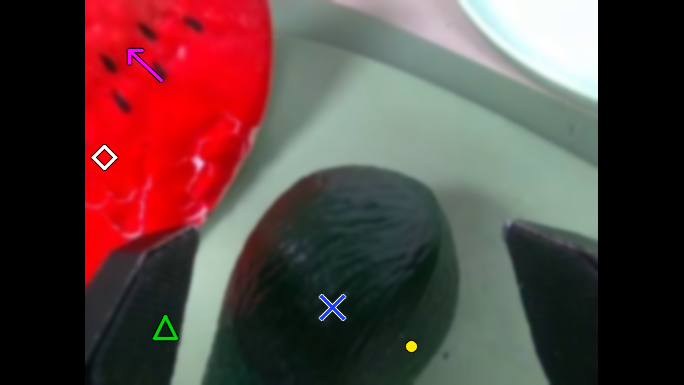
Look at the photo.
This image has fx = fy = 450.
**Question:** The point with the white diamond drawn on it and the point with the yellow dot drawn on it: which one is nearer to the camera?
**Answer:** point with the yellow dot drawn on it

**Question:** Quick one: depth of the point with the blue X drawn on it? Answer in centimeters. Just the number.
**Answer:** 9.1

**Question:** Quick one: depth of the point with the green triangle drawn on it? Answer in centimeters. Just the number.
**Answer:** 7.8

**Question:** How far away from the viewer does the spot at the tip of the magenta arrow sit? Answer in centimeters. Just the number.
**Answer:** 12.7

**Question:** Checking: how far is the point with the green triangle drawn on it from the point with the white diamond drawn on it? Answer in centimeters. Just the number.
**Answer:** 7.3

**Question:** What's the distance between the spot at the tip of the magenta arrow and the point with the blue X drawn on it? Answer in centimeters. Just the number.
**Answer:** 9.5

